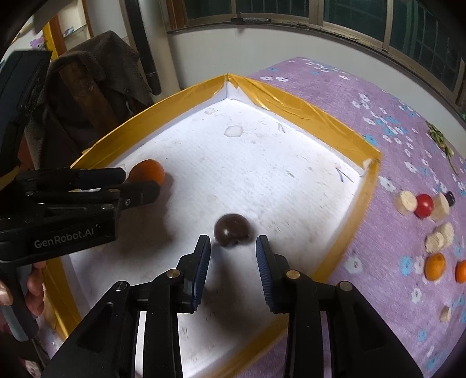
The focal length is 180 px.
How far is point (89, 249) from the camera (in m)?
0.130
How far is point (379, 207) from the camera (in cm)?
14.2
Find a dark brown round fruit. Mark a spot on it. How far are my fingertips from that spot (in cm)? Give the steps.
Where the fingertips would meet: pixel (233, 243), depth ≈ 12.9 cm
Dark brown round fruit: pixel (232, 230), depth ≈ 12.1 cm
Ahead = object depth - fingertip depth = 12.1 - 12.9 = -0.8 cm
Right of the fingertips ≈ -0.1 cm
Down from the fingertips ≈ -1.2 cm
Total distance = √(ahead² + right² + down²) = √((-0.8)² + (-0.1)² + (-1.2)²) = 1.4 cm
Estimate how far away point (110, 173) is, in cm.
14.6
